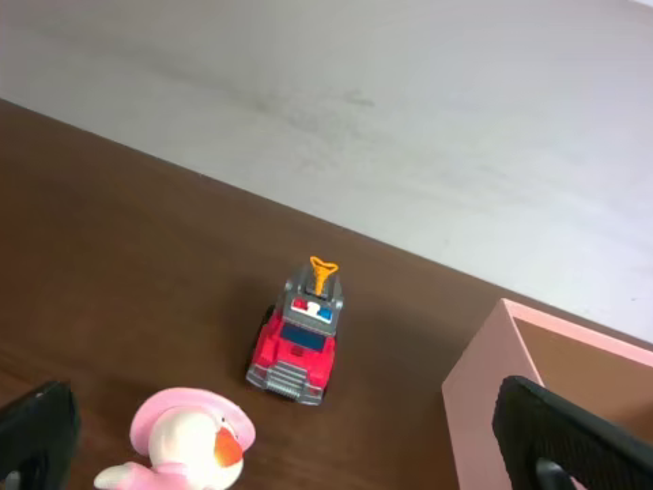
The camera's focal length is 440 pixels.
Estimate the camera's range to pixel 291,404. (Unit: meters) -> 0.33 meters.
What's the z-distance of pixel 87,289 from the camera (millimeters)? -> Roughly 349 millimeters.
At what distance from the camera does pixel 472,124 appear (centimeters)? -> Approximately 56 centimeters.
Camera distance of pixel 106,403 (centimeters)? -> Maybe 27 centimeters.
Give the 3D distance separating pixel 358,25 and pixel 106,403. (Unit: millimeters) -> Around 483 millimeters.
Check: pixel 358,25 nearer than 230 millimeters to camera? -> nope
